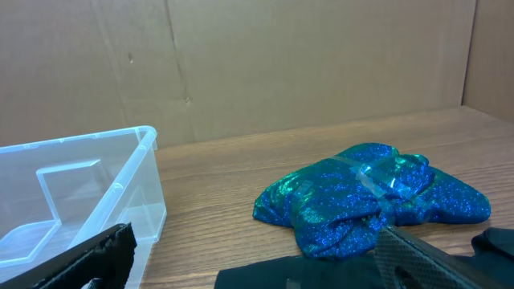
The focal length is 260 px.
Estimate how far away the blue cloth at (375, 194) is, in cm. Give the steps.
Real span ≈ 23.8 cm
Endpoints: (271, 223), (449, 175)
Span in the image = √((449 − 271)² + (223 − 175)²) = 184 px
Depth = focal length × real span / span in the image = 260 × 23.8 / 184 = 33.6 cm
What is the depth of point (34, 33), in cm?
53.6
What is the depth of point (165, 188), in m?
0.48
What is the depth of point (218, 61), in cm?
58.4
